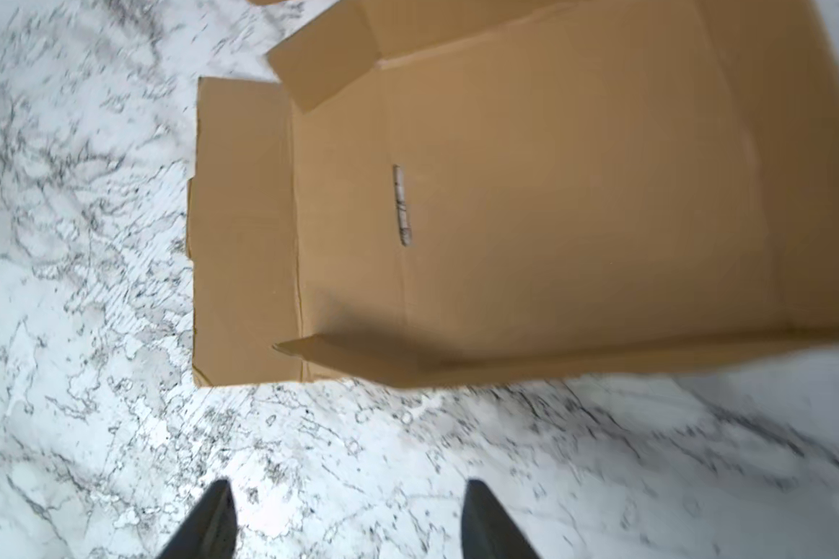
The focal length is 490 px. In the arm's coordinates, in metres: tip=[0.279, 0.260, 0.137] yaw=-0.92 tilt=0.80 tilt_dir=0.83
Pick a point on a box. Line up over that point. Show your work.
Box: at (578, 176)
Going straight down, the gripper lands at: (408, 458)
Error right in the image ≈ 0.082 m
Error up in the image ≈ 0.114 m
Image right, in the arm's axes = (cos(yaw), sin(yaw)) = (cos(-0.92), sin(-0.92)) = (0.606, -0.796)
Image up, in the arm's axes = (-sin(yaw), cos(yaw)) = (0.796, 0.606)
Move = error right × image right + error up × image up = 0.082 × (0.606, -0.796) + 0.114 × (0.796, 0.606) = (0.140, 0.004) m
New position = tip + move = (0.279, 0.260) + (0.140, 0.004) = (0.419, 0.264) m
Distance to move = √(0.140² + 0.004²) = 0.140 m
Lined up already (within 0.02 m)? 0.140 ≥ 0.02, so no
